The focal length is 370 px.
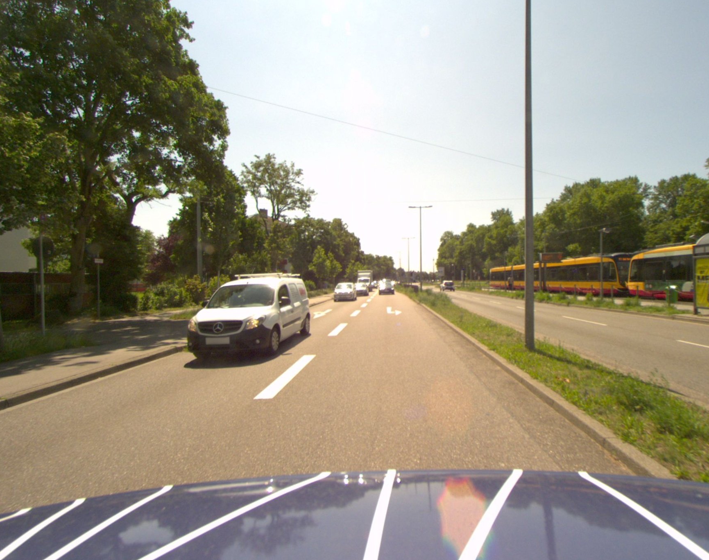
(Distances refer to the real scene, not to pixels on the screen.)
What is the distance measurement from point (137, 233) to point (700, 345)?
81.4 ft

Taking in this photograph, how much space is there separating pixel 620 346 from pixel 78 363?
1226 centimetres

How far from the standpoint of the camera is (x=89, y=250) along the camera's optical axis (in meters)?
19.4

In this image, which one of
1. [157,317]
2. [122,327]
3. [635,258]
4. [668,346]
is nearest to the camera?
[668,346]

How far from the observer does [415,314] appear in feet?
55.4

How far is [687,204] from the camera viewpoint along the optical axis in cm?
5713

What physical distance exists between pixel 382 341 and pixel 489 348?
130 inches

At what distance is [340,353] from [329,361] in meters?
0.92

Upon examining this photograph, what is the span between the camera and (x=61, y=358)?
9.21 m

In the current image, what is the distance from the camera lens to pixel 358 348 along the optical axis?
30.9 feet

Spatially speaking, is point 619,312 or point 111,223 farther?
point 111,223

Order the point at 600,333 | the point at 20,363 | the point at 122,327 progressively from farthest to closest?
the point at 122,327 > the point at 600,333 > the point at 20,363

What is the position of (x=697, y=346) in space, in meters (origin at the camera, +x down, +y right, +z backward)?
(1.59, 8.21, -8.07)

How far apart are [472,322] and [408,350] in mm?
4744

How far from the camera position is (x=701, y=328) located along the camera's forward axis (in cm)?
1069

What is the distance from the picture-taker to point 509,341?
28.5 ft

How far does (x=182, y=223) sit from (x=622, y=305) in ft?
124

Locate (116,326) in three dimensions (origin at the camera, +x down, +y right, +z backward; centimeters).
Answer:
(182, -922, -1571)

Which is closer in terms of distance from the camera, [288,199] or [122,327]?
[122,327]

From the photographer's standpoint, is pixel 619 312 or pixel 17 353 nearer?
pixel 17 353

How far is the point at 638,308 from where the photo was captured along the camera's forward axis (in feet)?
51.0

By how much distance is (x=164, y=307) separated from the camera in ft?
81.9

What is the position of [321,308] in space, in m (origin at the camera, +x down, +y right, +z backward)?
(1.82, -1.96, -24.02)
